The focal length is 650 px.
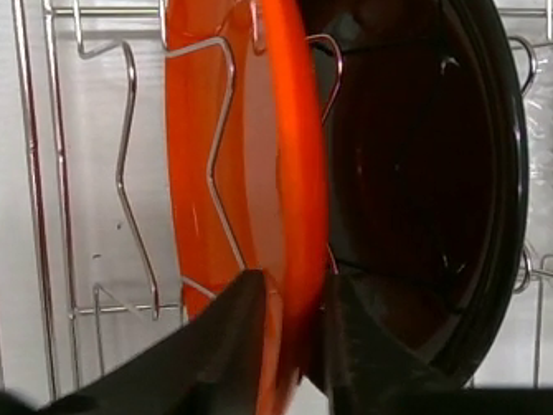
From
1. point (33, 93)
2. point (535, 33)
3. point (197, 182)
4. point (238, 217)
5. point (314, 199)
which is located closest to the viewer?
point (314, 199)

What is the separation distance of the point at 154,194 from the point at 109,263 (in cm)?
3.4

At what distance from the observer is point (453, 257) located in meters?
0.158

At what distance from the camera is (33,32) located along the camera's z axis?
0.250m

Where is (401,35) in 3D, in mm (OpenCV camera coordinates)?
(33, -45, 168)

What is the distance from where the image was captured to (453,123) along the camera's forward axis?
6.03 inches

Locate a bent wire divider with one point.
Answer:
[212, 171]

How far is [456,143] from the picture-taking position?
153mm

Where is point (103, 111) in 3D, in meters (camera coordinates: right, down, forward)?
(-0.067, -0.037, 0.258)

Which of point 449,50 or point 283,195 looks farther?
point 449,50

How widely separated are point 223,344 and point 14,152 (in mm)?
187

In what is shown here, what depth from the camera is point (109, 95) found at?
0.258m

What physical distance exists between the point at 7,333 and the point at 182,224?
9.0 centimetres

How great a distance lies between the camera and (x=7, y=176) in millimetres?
257

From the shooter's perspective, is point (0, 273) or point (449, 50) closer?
point (449, 50)

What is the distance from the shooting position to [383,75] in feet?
0.594

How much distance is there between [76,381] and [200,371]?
20.4 cm

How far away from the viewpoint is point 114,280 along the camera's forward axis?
0.881 ft
